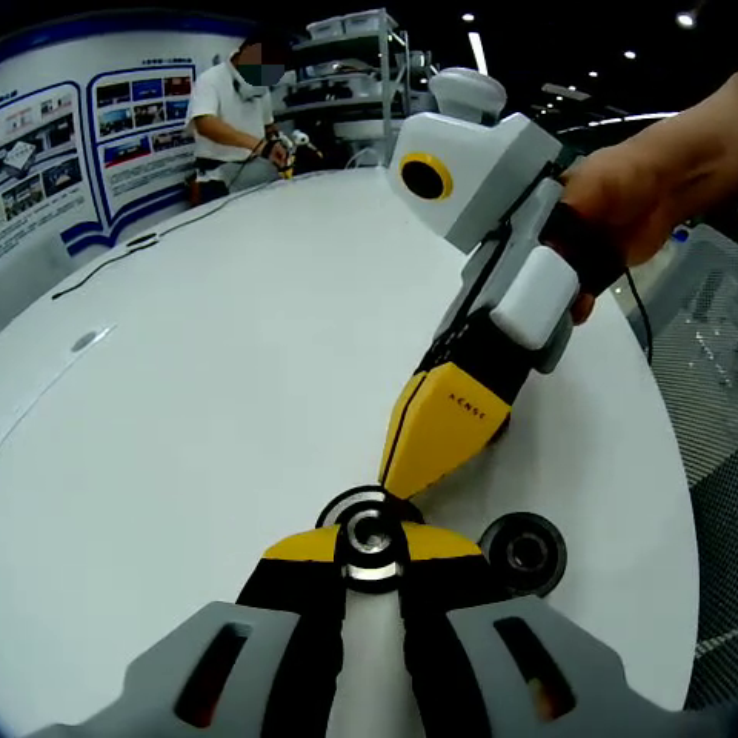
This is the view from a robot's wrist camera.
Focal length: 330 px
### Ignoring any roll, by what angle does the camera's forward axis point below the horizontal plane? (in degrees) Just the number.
40

